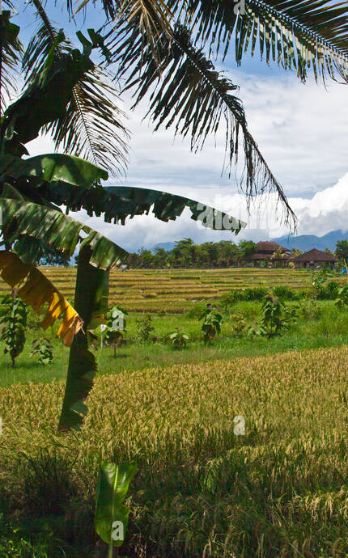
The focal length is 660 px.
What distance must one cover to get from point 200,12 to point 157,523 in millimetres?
4196

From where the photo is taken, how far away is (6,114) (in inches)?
217

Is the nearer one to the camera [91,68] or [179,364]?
[91,68]

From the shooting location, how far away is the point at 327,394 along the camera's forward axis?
948 centimetres

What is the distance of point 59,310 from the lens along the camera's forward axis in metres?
4.53

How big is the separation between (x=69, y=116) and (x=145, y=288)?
34068mm

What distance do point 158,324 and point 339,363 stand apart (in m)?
11.8

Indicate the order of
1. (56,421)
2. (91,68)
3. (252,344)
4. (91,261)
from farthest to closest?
(252,344), (56,421), (91,68), (91,261)

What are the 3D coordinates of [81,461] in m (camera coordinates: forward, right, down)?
(6.87, -0.92, 1.84)

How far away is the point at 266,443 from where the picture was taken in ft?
22.8

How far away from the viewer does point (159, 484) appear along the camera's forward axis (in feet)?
20.1

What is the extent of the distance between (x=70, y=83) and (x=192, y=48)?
43.1 inches

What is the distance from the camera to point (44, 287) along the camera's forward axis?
4.79m

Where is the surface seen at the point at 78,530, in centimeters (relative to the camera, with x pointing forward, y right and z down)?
(583, -80, 215)

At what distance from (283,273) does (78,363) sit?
51033mm

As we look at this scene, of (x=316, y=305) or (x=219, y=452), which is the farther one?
(x=316, y=305)

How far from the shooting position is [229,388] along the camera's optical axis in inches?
402

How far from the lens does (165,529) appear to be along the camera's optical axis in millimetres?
5264

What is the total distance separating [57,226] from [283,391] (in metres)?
6.32

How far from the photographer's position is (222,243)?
53.3 metres

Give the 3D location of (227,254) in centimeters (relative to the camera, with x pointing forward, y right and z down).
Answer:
(5417, 440, -206)

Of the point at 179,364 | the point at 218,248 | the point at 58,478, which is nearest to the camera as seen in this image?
the point at 58,478
